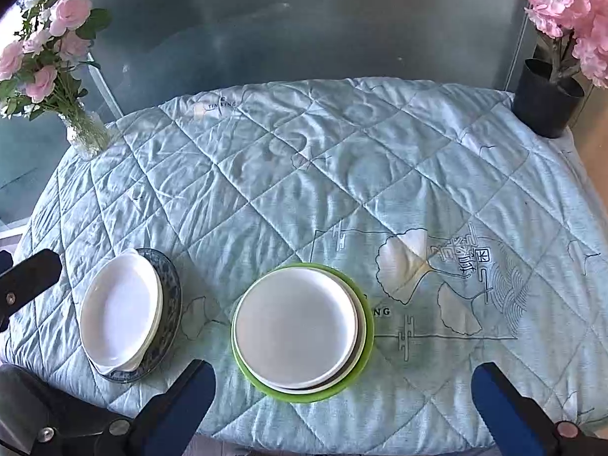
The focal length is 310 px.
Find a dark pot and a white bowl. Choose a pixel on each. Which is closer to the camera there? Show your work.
Dark pot: at (545, 106), depth ≈ 39.0 cm
White bowl: at (294, 323), depth ≈ 25.2 cm
Comparison: 25.2 < 39.0
Closer: white bowl
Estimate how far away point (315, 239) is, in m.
0.357
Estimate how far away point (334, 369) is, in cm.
23.0
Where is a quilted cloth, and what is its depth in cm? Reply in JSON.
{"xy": [470, 227], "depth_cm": 35.2}
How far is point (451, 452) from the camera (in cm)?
25.3
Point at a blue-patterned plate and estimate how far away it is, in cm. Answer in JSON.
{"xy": [161, 344], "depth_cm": 29.7}
